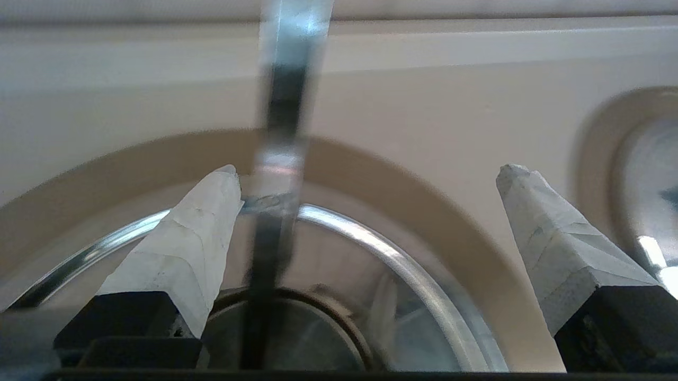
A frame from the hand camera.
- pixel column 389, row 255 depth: 7.4in
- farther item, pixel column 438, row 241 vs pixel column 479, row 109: Pixel column 479, row 109
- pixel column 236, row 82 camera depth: 8.7in
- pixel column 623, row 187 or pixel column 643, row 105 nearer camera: Pixel column 623, row 187
